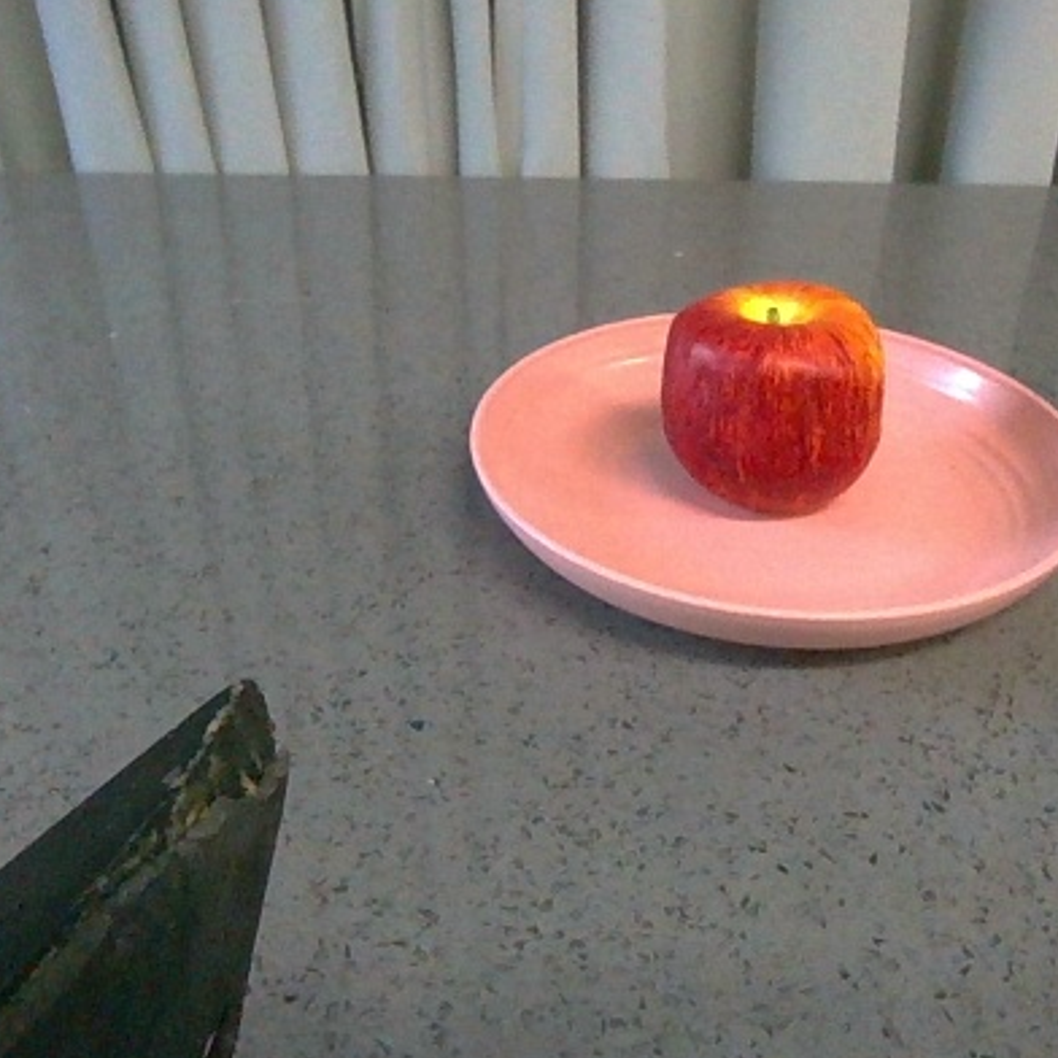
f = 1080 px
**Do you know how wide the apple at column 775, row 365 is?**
6.6 centimeters

